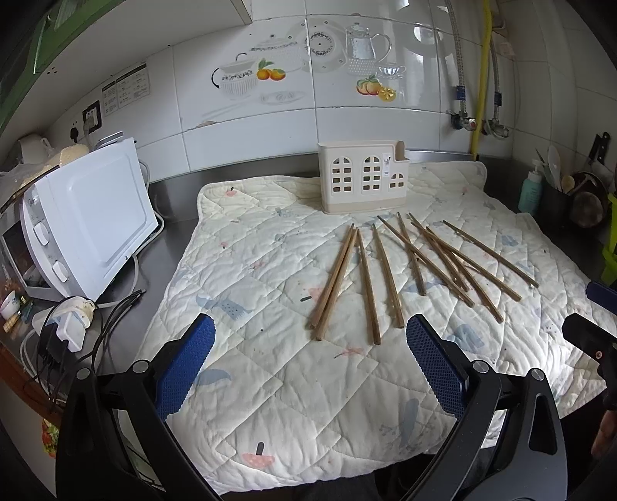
| the cream utensil holder located at (364, 181) depth (from camera) | 18 inches |
| lens-to-quilted cream mat located at (269, 378) distance | 8 inches |
| the quilted cream mat located at (269, 378) ↔ the cream utensil holder located at (364, 181) distance | 16 inches |
| line length the spot at (284, 154) to the spot at (364, 404) | 21 inches |
| depth at the spot at (291, 242) | 16 inches |
